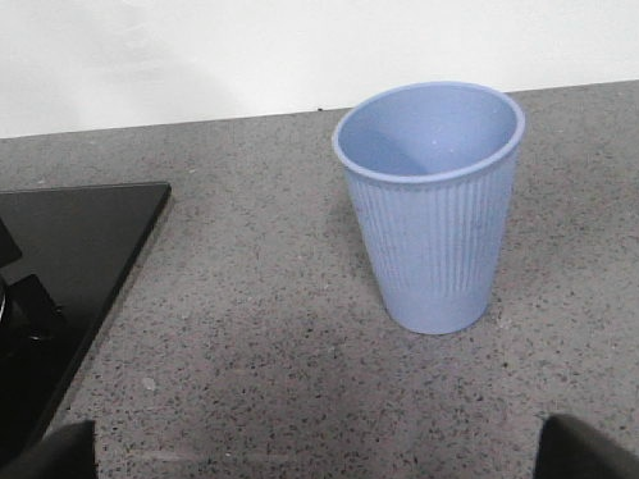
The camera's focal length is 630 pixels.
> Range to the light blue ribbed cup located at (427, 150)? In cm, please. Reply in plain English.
Looking through the camera, the light blue ribbed cup located at (427, 150) is about 31.1 centimetres away.
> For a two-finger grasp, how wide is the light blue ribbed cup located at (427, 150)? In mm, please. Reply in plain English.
Edge to edge, the light blue ribbed cup located at (427, 150) spans 70 millimetres.
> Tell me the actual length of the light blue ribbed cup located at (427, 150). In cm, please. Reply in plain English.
At full length, the light blue ribbed cup located at (427, 150) measures close to 11.6 centimetres.
